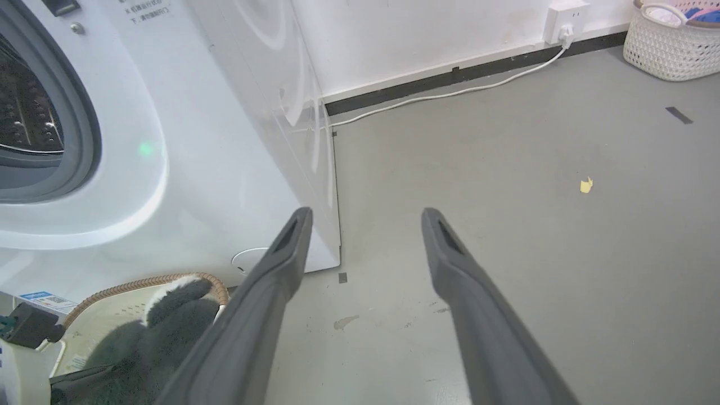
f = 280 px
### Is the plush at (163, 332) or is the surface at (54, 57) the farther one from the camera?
the plush at (163, 332)

